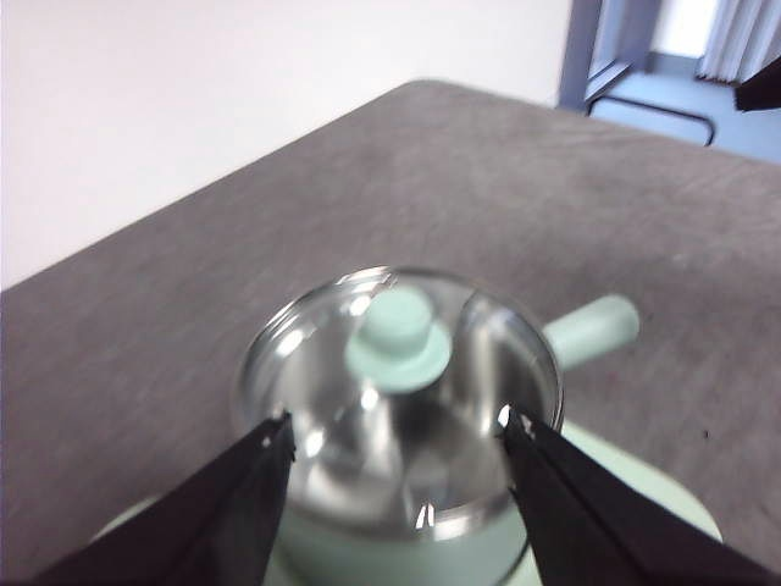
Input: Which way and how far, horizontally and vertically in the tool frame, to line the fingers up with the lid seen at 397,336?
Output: 0.2cm left / 3.4cm down.
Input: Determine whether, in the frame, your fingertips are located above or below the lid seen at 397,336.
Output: Below.
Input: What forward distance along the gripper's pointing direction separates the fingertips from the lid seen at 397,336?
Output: 12.1cm.
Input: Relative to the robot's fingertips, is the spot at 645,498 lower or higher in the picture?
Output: Lower.
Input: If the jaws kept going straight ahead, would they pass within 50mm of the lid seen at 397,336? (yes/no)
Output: Yes.
